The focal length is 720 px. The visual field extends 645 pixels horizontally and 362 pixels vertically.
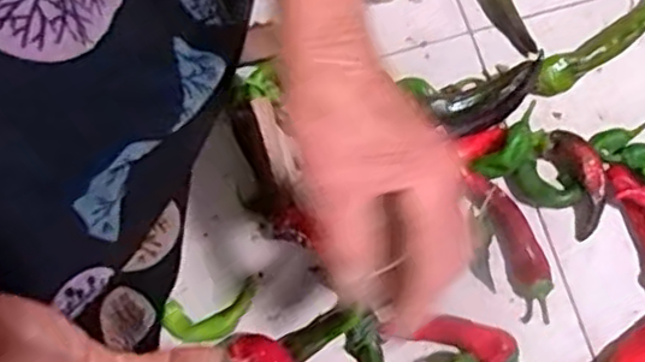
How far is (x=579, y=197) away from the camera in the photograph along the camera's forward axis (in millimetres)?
506

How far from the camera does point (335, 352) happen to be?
0.513m

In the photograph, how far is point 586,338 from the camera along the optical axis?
490mm

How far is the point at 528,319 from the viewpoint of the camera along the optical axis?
1.640ft

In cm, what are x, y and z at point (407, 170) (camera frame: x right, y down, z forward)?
(3.8, -0.5, 30.7)

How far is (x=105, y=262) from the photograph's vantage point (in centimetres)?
34.5

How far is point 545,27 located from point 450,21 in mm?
78

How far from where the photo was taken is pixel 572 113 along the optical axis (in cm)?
54.1

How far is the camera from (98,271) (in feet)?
1.115

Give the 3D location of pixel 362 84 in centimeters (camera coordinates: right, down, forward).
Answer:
(1.9, -4.0, 30.8)

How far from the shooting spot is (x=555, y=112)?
543 mm

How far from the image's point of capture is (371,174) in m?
0.307

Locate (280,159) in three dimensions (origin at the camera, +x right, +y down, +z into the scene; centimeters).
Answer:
(-2.6, -1.6, 55.8)
